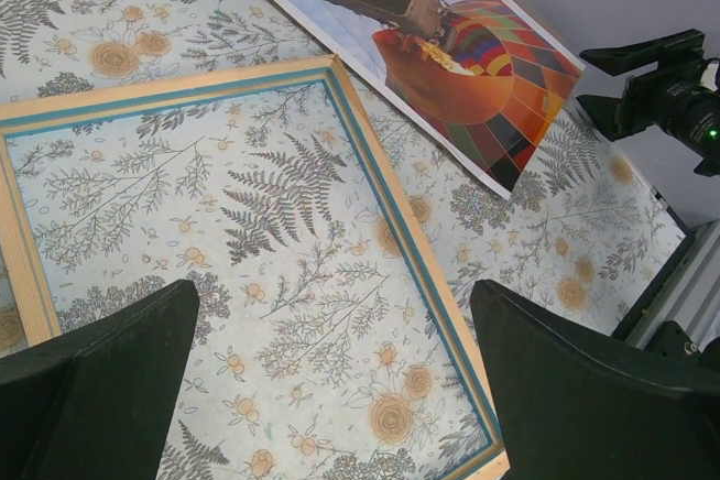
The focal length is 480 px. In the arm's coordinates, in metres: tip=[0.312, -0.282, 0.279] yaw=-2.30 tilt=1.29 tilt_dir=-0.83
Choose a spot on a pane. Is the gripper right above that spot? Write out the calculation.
Pane: at (167, 197)
Going straight down, the gripper lands at: (226, 369)
Offset right in the image: about -0.064 m
Offset up in the image: about 0.140 m
Image right, in the arm's axes = (cos(yaw), sin(yaw)) = (cos(-2.30), sin(-2.30)) = (-0.666, -0.746)
Image up, in the arm's axes = (-sin(yaw), cos(yaw)) = (0.746, -0.666)
Move = offset right * image right + offset up * image up = -0.064 * (-0.666, -0.746) + 0.140 * (0.746, -0.666) = (0.147, -0.045) m
Goal = tip + move = (0.312, -0.282) + (0.147, -0.045) = (0.459, -0.327) m
Distance to move = sqrt(0.147^2 + (-0.045)^2) = 0.154 m
Lined up (within 0.02 m)? 0.154 >= 0.02, so no
